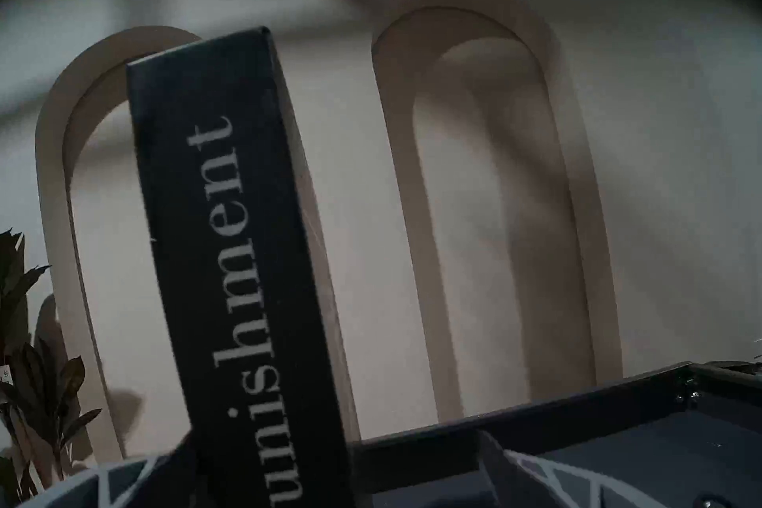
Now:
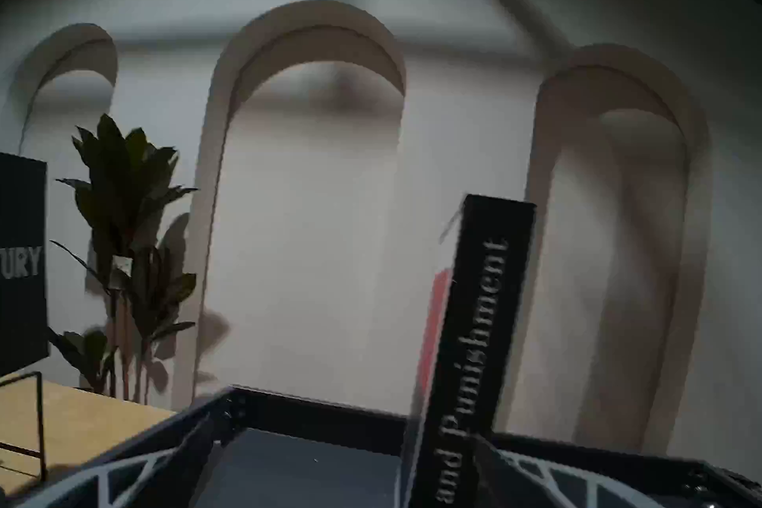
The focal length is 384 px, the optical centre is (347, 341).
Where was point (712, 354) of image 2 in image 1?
[630, 248]
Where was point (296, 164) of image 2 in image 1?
hidden
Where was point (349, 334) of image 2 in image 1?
hidden
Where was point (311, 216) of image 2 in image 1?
hidden
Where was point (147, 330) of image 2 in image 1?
[53, 434]
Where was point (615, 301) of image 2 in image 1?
[518, 232]
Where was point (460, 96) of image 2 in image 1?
[294, 80]
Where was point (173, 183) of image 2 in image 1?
[27, 268]
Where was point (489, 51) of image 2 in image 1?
[309, 26]
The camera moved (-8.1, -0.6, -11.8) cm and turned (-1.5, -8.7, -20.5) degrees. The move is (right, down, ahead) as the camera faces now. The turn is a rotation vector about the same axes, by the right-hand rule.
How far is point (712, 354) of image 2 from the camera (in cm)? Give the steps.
In image 1: (630, 248)
Lens distortion: too large to triangulate
Depth ≈ 131.3 cm
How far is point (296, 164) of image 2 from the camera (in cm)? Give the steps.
In image 1: hidden, so can't triangulate
Depth ≈ 164.6 cm
